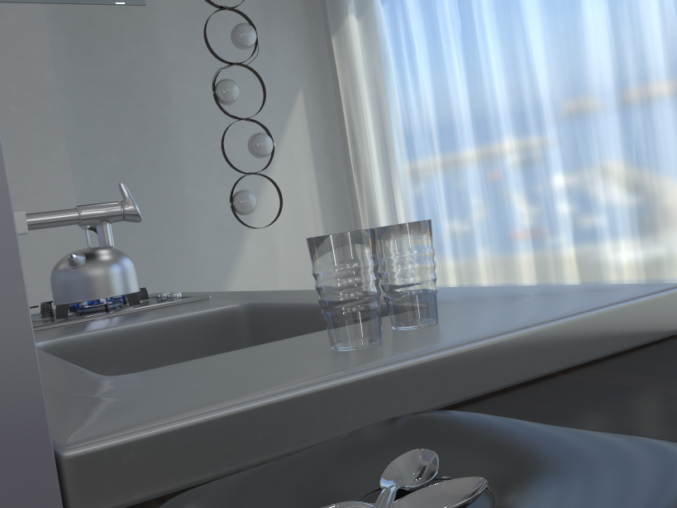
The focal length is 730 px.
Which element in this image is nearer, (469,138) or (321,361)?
(321,361)

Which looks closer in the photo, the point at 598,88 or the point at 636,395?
the point at 636,395

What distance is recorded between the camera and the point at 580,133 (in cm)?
361

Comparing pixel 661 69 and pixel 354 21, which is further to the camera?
pixel 354 21

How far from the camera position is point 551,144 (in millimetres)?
3783

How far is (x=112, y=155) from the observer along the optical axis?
4.75 metres

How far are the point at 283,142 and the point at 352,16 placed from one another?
1012 millimetres

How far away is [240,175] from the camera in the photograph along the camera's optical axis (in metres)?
5.20

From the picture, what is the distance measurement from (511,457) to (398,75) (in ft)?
14.9

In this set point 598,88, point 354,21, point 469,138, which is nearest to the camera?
point 598,88

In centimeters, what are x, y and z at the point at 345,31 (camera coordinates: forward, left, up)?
(526, -5, 159)

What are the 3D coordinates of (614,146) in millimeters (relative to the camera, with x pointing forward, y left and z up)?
(3437, -1284, 501)

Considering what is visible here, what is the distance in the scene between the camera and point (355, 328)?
0.73m

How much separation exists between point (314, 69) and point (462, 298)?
4736 millimetres

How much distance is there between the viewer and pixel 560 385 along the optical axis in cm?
70

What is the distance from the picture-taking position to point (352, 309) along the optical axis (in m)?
0.73

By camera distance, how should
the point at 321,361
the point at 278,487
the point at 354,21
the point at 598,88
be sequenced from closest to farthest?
the point at 278,487 → the point at 321,361 → the point at 598,88 → the point at 354,21

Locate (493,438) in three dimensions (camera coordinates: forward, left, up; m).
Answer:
(0.43, -0.09, -0.11)

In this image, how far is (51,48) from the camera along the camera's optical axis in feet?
15.1

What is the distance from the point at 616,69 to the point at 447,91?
4.06ft

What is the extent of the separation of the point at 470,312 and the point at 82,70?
14.4 ft

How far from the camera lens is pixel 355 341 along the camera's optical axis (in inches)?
28.9

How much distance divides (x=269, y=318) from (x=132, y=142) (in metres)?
3.59
